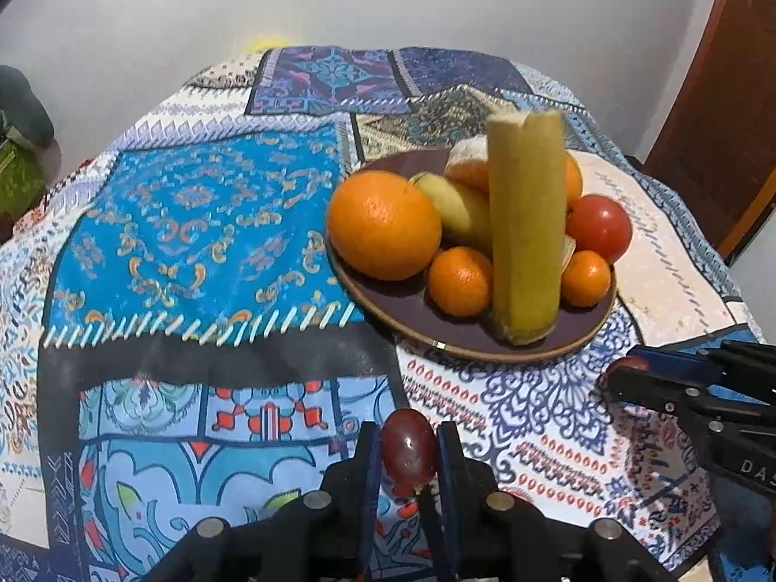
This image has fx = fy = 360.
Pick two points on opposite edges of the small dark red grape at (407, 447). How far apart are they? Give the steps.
Real size ≈ 3.0 cm
Opposite edges: (393, 412), (424, 488)
Size in the image = sqrt((424 - 393)^2 + (488 - 412)^2) = 82 px
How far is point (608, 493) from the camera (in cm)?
14.3
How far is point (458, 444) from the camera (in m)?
0.11
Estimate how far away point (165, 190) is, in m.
0.20
